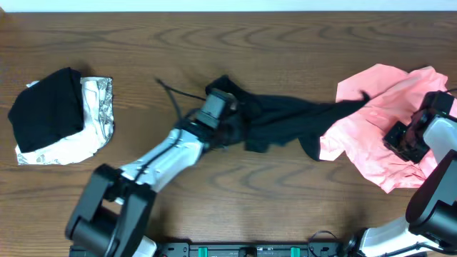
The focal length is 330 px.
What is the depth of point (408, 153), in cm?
81.1
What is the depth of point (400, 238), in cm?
54.7
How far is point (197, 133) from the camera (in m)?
0.62
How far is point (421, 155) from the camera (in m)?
0.81
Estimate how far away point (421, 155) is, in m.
0.81
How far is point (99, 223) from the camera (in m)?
0.46
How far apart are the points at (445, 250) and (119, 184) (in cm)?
50.1
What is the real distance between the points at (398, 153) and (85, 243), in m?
0.74
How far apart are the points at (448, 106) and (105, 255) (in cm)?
73.1
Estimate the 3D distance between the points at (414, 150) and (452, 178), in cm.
33.6
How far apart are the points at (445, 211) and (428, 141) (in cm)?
20.3
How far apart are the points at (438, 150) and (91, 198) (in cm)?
57.3
